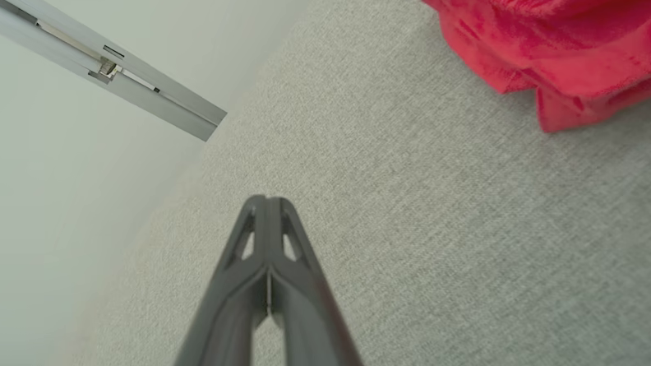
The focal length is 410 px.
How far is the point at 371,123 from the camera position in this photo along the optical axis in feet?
0.751

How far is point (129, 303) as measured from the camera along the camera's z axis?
384 millimetres

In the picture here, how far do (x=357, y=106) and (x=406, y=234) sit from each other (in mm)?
91

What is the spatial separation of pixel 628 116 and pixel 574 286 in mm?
58

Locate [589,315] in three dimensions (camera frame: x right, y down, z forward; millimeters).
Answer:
(77, 39, 132)

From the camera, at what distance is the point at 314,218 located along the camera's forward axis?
23.0cm

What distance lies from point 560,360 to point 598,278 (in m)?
0.027

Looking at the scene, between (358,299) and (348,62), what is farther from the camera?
(348,62)

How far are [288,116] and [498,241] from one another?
18.3cm

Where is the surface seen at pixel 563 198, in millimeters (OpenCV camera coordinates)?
(78, 5, 150)

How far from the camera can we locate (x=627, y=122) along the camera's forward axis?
14.5 centimetres

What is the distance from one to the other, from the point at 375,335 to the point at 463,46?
0.124 m

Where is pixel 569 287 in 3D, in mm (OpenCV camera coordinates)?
(74, 32, 139)

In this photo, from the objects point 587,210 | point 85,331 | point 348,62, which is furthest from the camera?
point 85,331

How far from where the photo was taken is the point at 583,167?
0.149 m

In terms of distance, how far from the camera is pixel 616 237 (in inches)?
5.33

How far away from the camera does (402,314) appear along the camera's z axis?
0.172 metres

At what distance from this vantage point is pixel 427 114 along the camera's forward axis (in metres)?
0.204

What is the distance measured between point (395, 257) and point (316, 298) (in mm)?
117

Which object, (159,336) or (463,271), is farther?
(159,336)

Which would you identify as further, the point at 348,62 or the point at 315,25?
the point at 315,25

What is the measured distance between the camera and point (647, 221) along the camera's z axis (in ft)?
0.432

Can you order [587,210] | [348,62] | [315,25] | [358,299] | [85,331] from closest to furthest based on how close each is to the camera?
1. [587,210]
2. [358,299]
3. [348,62]
4. [315,25]
5. [85,331]
